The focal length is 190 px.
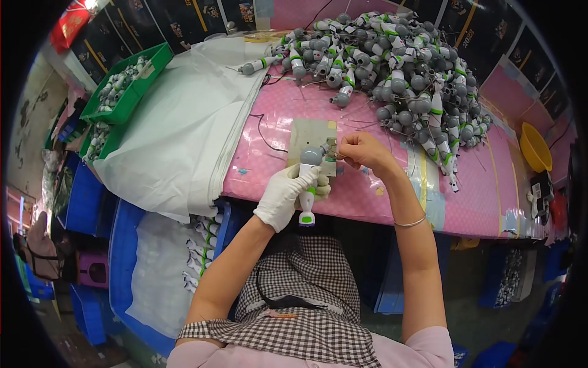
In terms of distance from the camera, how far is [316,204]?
0.376m

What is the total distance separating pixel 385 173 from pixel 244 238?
250mm

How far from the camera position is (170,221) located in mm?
573

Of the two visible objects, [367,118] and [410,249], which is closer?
[410,249]

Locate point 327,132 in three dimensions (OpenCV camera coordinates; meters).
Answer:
(0.066, -0.107, 0.365)

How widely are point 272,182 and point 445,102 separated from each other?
19.92 inches

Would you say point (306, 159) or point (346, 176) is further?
point (346, 176)

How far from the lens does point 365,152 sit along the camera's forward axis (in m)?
0.290

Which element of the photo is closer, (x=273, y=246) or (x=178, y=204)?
(x=178, y=204)

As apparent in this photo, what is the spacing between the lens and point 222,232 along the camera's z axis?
1.393ft

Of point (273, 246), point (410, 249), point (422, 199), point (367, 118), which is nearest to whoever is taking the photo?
point (410, 249)

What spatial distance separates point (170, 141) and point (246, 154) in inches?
9.81

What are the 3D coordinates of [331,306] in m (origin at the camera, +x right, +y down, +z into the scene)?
(0.087, 0.295, 0.384)

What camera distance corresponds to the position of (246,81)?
471 millimetres

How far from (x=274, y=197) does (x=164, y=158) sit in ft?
1.208

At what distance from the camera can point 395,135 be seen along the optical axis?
41.2cm

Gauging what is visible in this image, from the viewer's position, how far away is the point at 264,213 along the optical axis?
275 millimetres

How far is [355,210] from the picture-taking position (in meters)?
0.368

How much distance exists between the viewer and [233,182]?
396mm

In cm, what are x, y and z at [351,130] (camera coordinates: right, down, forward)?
(13.4, -13.2, 42.4)

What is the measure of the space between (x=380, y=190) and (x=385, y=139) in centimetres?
13.2

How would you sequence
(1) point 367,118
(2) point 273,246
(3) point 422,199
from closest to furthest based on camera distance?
(3) point 422,199, (1) point 367,118, (2) point 273,246

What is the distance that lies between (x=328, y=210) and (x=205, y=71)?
57.7cm
